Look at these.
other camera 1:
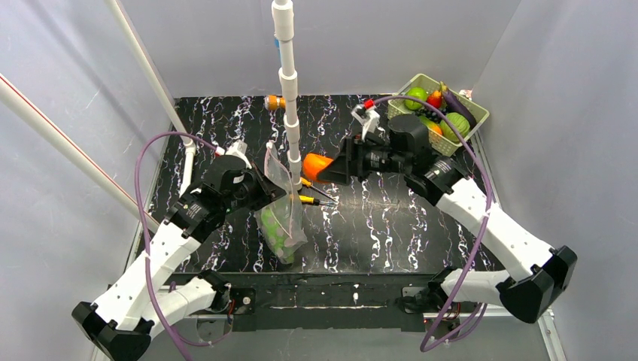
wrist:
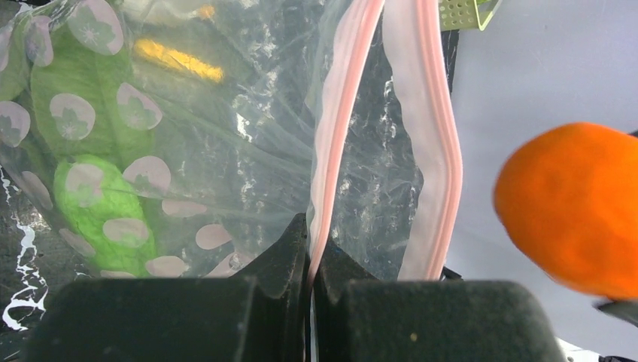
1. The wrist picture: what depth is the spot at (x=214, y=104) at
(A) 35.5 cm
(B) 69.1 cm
A
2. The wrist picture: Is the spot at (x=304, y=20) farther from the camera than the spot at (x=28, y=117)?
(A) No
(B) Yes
B
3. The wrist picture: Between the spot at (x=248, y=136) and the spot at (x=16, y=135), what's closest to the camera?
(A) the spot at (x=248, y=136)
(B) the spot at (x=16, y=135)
B
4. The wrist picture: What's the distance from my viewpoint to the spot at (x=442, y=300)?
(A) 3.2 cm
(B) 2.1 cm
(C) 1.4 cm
A
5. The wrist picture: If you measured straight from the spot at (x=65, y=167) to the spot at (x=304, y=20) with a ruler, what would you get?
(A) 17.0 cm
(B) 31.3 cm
B
